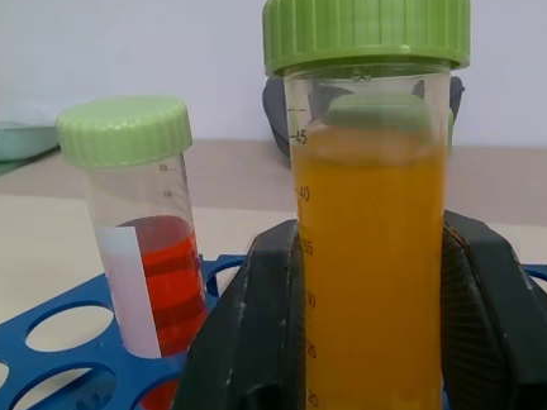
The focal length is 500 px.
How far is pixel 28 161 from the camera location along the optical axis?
0.560m

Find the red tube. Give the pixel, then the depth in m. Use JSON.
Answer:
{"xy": [150, 262], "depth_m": 0.141}

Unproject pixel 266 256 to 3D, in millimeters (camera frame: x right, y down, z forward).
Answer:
(-1, 8, 80)

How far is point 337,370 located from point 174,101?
0.287 feet

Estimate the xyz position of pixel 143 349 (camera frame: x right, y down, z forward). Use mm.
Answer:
(-38, 42, 149)

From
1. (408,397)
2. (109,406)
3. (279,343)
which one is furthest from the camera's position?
(109,406)

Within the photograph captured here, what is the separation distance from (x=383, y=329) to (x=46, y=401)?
4.57 inches

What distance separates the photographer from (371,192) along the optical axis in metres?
0.076

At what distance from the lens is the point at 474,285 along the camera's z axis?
0.225 feet

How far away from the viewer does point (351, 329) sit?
0.263 feet

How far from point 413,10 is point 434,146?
0.068ft

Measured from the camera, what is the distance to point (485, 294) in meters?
0.065

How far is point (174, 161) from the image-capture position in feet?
0.450

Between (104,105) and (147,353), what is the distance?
7.2 cm

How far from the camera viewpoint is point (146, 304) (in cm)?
14.4

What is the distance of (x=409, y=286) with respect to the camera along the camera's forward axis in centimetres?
7.8

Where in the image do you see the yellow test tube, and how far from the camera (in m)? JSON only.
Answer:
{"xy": [369, 281], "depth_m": 0.078}

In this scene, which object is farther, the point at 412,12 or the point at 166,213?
the point at 166,213

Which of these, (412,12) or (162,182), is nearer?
(412,12)
